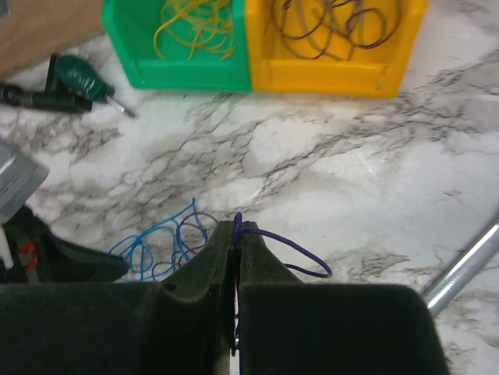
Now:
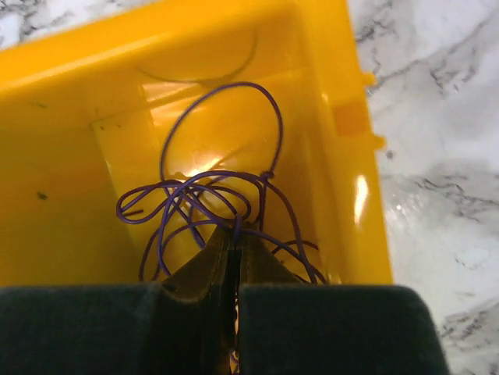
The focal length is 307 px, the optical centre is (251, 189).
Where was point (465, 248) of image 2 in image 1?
[461, 30]
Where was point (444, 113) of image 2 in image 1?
out of view
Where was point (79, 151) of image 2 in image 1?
out of view
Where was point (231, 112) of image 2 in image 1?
out of view
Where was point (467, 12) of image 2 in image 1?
out of view
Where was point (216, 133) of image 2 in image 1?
out of view
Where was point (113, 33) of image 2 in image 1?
out of view
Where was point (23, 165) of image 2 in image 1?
out of view
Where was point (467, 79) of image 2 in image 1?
out of view
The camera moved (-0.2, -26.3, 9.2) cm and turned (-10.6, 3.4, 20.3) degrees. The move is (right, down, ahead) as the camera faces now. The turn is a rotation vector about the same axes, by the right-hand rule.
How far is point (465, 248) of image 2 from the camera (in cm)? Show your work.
Same point in image 1: (461, 30)
Lens distortion: small
Without the rotation = (461, 30) rotated by (10.6, -3.4, -20.3) degrees = (379, -113)
Shift in y = -113 - 248 = -361 px
Pixels from centre = -113 - 189 = -302 px
Depth = (focal length * move down - pixels from centre * move ahead) / shift = (307 * (-26.3) - (-302) * 9.2) / (-361) = (-8074.1 - (-2778.4)) / (-361) = -5295.7 / (-361) = 14.7 cm
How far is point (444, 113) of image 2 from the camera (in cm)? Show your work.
Same point in image 1: out of view, so can't triangulate
Depth by eye: about 13.3 cm
